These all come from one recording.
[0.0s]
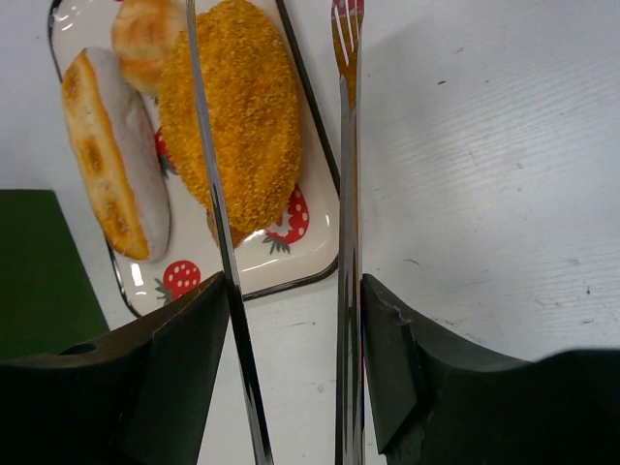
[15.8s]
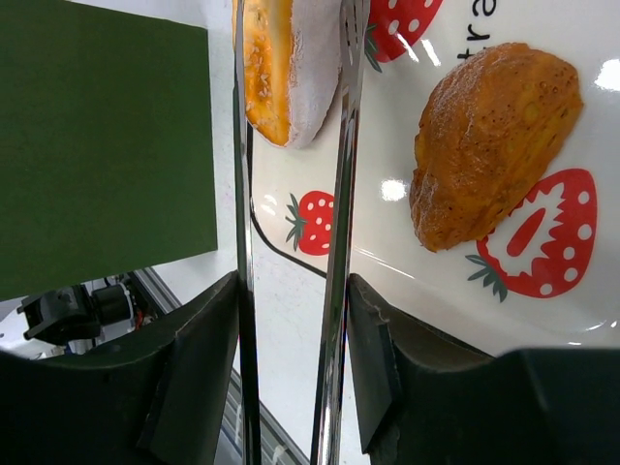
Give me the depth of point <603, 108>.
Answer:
Around 5.6 inches
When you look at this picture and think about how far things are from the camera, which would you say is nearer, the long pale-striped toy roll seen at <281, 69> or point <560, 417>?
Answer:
Point <560, 417>
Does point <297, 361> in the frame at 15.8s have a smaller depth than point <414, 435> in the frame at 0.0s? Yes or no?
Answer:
No
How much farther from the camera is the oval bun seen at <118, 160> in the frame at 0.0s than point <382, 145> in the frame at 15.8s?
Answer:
4.5 inches
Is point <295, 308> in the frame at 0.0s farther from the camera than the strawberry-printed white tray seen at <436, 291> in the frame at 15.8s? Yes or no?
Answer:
Yes
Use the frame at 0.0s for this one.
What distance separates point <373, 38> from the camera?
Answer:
Around 10.4 inches
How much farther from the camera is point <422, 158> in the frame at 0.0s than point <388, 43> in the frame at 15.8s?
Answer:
2.2 inches
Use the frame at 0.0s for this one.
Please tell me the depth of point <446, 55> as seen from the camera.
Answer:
Around 9.6 inches
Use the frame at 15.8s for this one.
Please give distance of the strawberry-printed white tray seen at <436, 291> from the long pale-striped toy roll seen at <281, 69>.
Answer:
Around 5.8 inches
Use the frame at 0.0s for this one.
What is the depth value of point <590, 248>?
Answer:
Around 8.7 inches
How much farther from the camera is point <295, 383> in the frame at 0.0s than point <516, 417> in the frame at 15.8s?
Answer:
11.4 inches
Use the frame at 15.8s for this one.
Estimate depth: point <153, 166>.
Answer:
Around 12.8 inches
